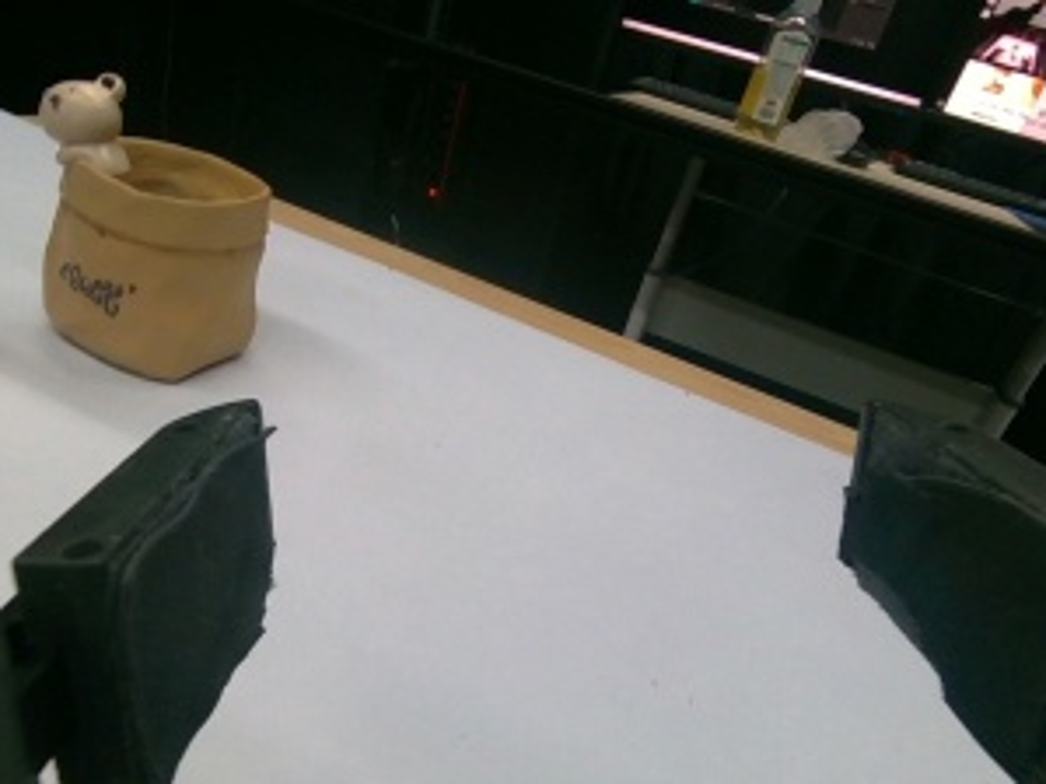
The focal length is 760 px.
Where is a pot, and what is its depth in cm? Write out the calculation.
Location: (148, 250)
Opposite edges: (51, 230), (268, 222)
Span in the image = sqrt((268 - 51)^2 + (230 - 222)^2) = 217 px
Real span ≈ 8.3 cm
Depth = focal length * real span / span in the image = 760 * 8.3 / 217 = 29.1 cm
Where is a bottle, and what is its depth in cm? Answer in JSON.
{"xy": [774, 68], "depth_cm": 118.0}
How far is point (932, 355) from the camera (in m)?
1.570
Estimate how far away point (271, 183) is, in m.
1.631
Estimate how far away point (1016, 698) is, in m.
0.071
